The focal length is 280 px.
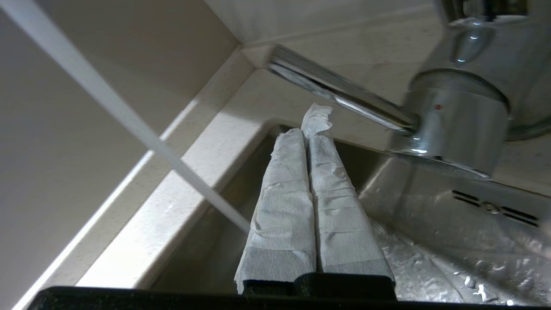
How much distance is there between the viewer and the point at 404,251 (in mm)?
355

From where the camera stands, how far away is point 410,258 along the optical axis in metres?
0.346

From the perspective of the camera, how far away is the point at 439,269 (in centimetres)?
32.1

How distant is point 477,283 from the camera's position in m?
0.291
